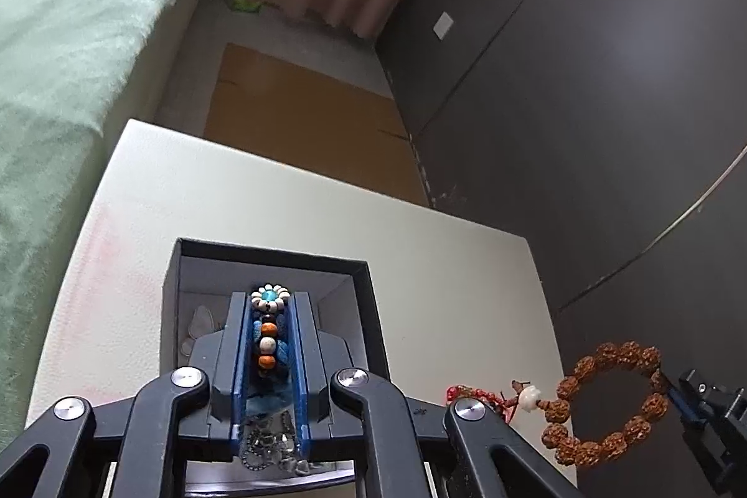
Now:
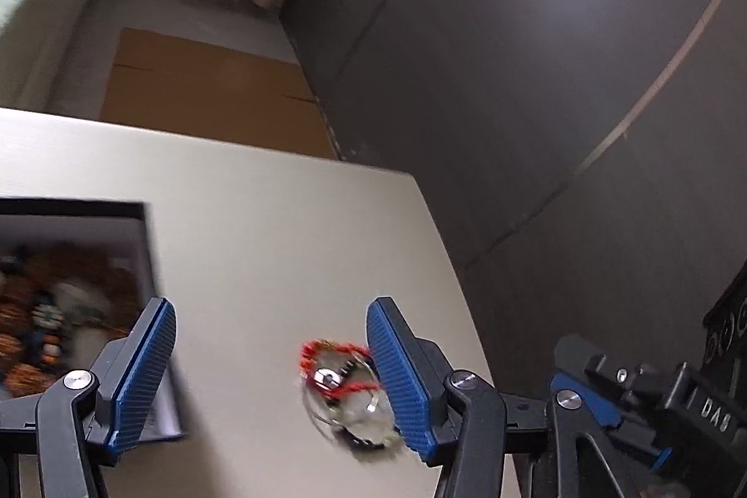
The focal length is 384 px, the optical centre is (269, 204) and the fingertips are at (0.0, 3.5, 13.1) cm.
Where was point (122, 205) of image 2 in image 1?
[346, 262]
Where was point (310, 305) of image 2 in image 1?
[429, 355]
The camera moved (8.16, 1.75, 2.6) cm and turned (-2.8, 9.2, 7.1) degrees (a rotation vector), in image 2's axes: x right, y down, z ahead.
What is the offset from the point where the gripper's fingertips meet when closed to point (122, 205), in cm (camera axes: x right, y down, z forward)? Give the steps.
Same point in image 1: (346, 262)
Lens distortion: small
Corrected for the turn = (346, 262) rotated by (2.8, -9.2, -7.1) degrees = (288, 236)
Disparity in x = 288 - 122 = 166 px
Pixels from centre = 288 - 269 = 19 px
Depth = (focal length × move right - pixels from centre × move ahead) / disparity = (384 × 8.16 - 19 × 2.6) / 166 = (3133.44 - 49.4) / 166 = 3084.04 / 166 = 18.6 cm
Right of the camera ≈ -7.5 cm
Down from the camera ≈ 0.1 cm
Offset = (right, down, depth) - fingertips = (-7.5, 0.1, 18.6) - (0.0, 3.5, 13.1) = (-7.5, -3.4, 5.5) cm
Between the fingers? no
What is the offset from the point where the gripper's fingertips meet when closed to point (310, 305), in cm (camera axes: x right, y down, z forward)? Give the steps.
Same point in image 1: (429, 355)
Lens distortion: too large to triangulate
Estimated depth ≈ 25.5 cm
Right of the camera ≈ 2.8 cm
Down from the camera ≈ 6.9 cm
Offset = (right, down, depth) - fingertips = (2.8, 6.9, 25.5) - (0.0, 3.5, 13.1) = (2.8, 3.4, 12.4) cm
Between the fingers? no
